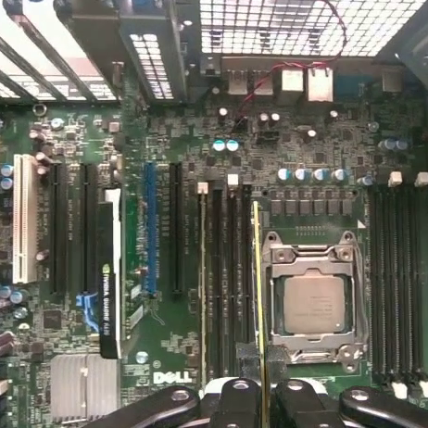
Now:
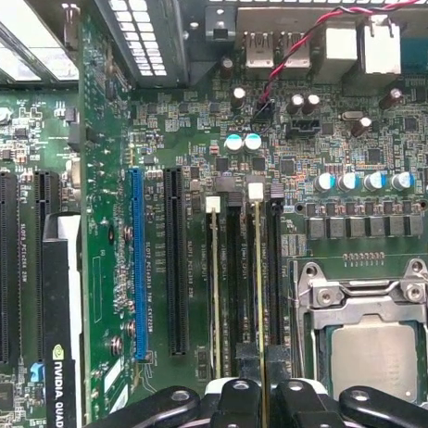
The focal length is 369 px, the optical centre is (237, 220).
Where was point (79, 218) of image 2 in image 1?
[120, 190]
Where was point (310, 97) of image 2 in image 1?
[273, 115]
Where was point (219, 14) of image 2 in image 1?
[209, 59]
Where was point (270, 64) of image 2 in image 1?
[245, 92]
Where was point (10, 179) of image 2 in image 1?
[63, 168]
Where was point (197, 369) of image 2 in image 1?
[190, 304]
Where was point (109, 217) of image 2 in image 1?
[135, 192]
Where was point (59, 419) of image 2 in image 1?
[106, 308]
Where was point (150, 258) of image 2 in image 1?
[158, 225]
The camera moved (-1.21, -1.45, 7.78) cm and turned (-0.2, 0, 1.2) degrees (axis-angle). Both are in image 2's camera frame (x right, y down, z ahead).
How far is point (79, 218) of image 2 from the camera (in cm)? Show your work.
Same point in image 1: (120, 190)
Lens distortion: small
Corrected for the turn = (120, 190) rotated by (0.2, 0, -1.2) degrees = (119, 191)
Disparity in x = 119 - 79 = 40 px
Pixels from centre = 119 - 237 = -118 px
Depth = (focal length · move right - pixels from centre · move ahead) / disparity = (369 · (-1.21) - (-118) · 7.78) / 40 = (-446.49 - (-918.04)) / 40 = 471.55 / 40 = 11.8 cm
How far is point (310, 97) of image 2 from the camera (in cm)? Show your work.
Same point in image 1: (273, 115)
Lens distortion: small
Corrected for the turn = (273, 115) rotated by (0.2, 0, -1.2) degrees = (271, 113)
Disparity in x = 271 - 310 = -39 px
Pixels from centre = 271 - 237 = 34 px
Depth = (focal length · move right - pixels from centre · move ahead) / disparity = (369 · (-1.21) - 34 · 7.78) / (-39) = (-446.49 - 264.52) / (-39) = -711.01 / (-39) = 18.2 cm
